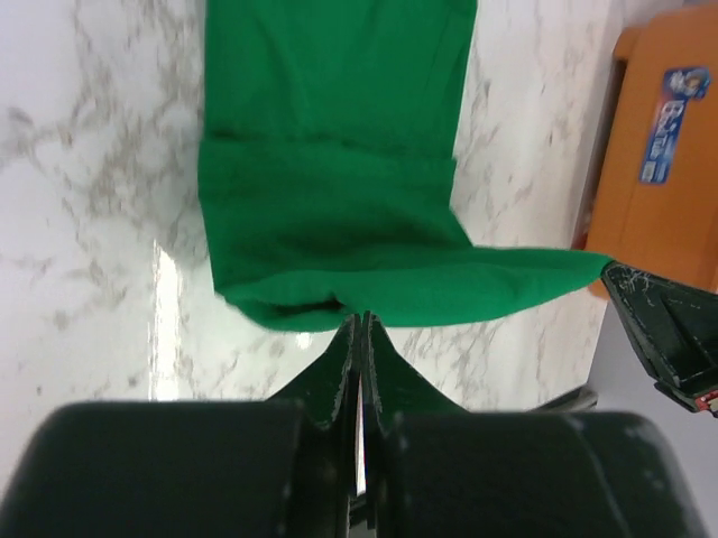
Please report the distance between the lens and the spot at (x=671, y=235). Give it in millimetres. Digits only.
468
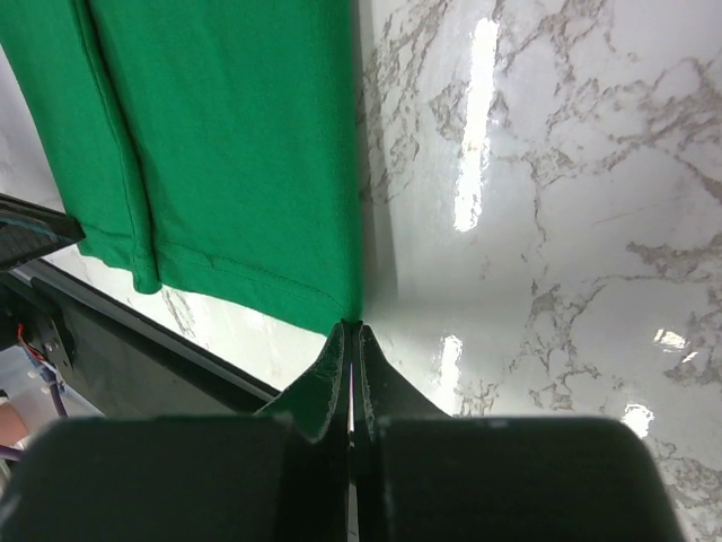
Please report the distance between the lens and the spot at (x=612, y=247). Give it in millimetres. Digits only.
105
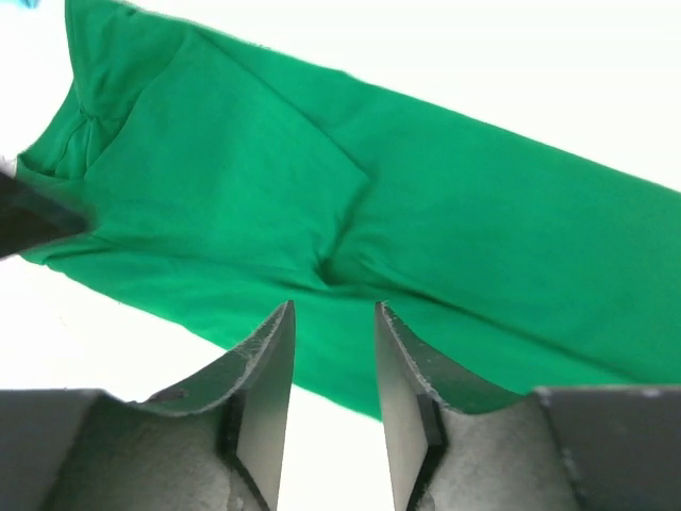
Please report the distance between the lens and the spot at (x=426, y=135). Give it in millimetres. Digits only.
279
